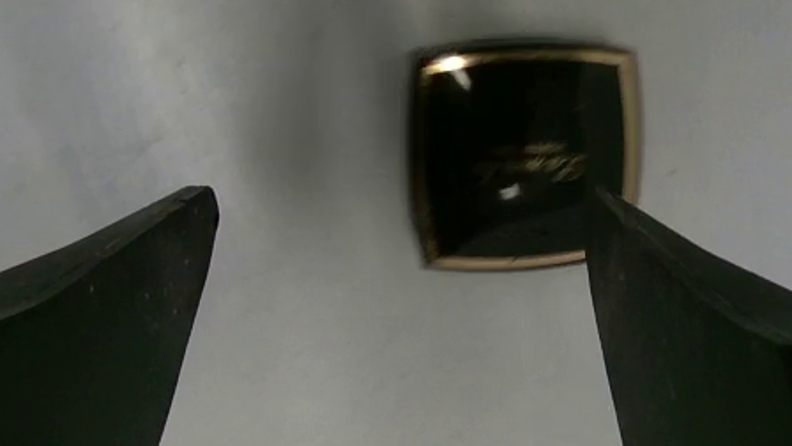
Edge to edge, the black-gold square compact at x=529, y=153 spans 2.7 inches.
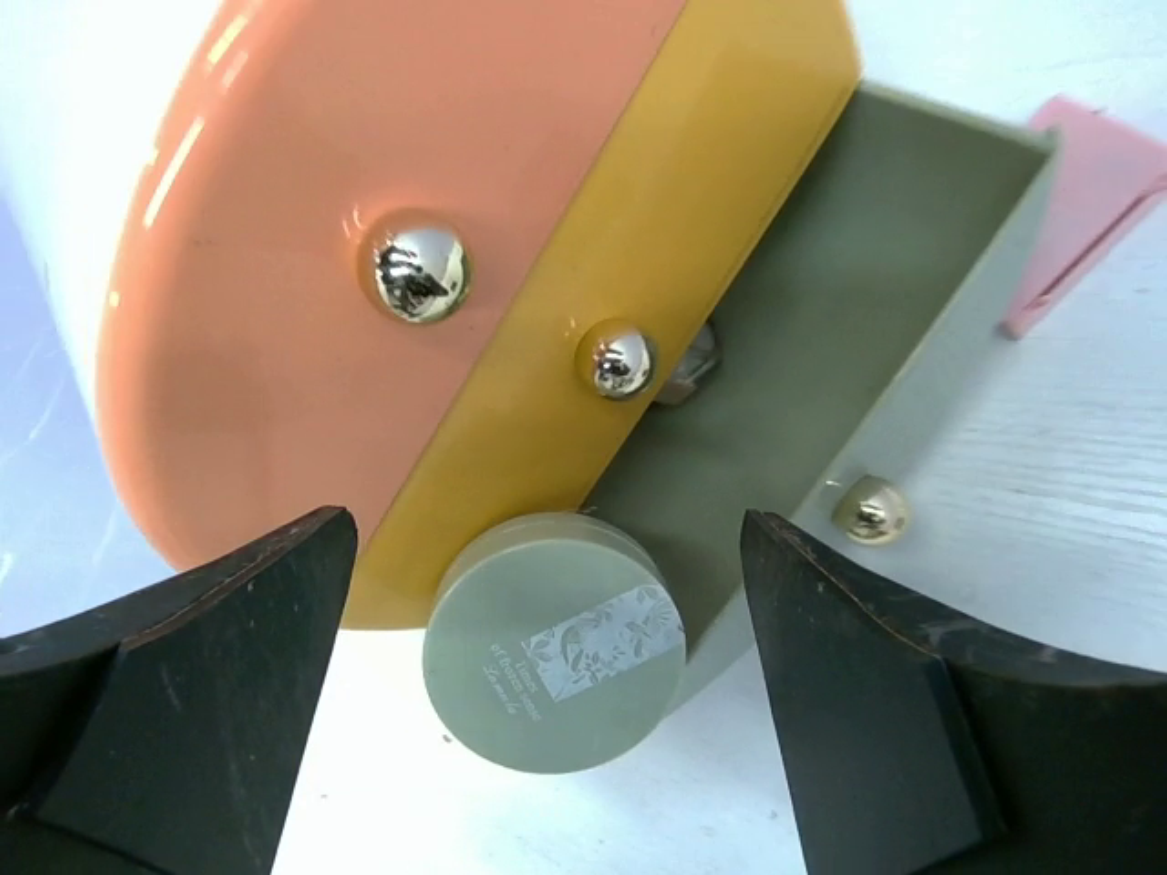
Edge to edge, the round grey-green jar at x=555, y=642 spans 2.9 inches.
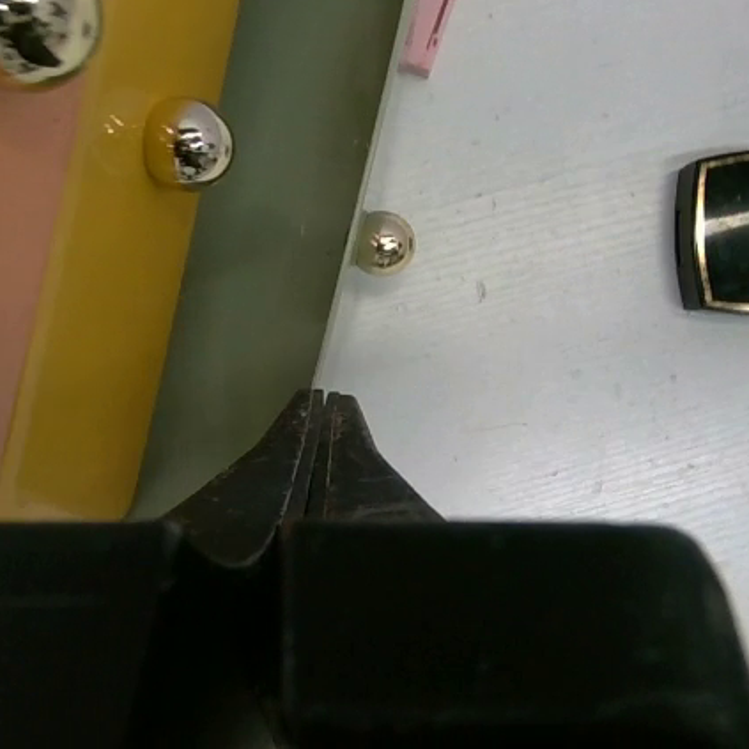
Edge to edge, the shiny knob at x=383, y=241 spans 0.8 inches.
